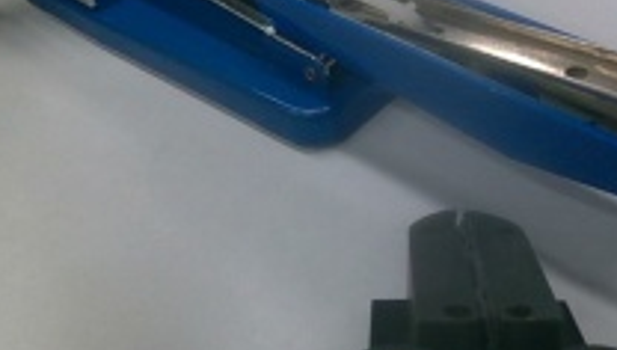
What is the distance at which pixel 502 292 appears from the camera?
7.9 cm

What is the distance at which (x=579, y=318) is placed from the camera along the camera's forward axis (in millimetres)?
122

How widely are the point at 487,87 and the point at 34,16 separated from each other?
15.5cm

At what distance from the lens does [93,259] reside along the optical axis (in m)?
0.149

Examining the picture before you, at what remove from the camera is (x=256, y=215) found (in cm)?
15.2

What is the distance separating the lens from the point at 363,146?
16.3cm

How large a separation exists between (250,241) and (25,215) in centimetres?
5.5

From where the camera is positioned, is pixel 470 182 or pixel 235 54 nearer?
pixel 470 182

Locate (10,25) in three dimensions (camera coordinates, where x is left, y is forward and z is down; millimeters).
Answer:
(90, 216, -45)

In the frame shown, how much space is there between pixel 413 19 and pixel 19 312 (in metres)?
0.104

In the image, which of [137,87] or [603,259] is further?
[137,87]

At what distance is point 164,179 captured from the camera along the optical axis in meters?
0.163

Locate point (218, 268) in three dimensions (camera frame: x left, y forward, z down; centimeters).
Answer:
(1.9, 14.3, 2.1)

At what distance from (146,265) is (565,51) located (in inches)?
3.88

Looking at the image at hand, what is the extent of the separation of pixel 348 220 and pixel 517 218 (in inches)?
1.52

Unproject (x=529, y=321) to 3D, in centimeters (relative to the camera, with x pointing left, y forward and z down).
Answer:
(-2.6, 7.2, 1.7)

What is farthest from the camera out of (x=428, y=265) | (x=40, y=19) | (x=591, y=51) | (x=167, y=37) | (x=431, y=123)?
(x=40, y=19)

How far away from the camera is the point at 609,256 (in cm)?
13.1

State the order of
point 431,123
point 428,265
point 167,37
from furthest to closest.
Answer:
1. point 167,37
2. point 431,123
3. point 428,265

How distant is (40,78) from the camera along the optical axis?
0.643 ft

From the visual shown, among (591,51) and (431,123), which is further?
(431,123)

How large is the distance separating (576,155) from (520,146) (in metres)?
0.013

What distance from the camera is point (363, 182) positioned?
0.155m
